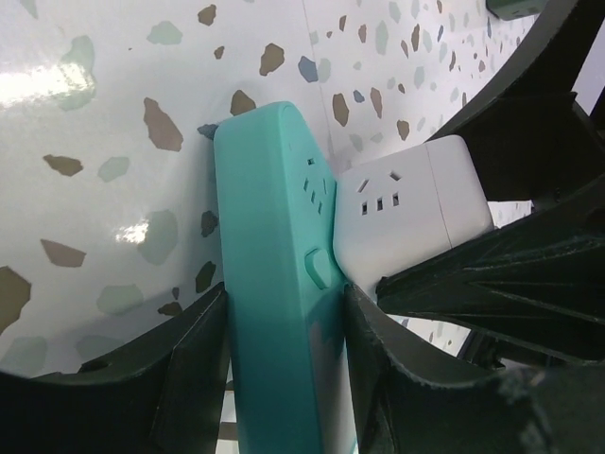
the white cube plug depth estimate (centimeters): 14
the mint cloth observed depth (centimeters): Not visible.
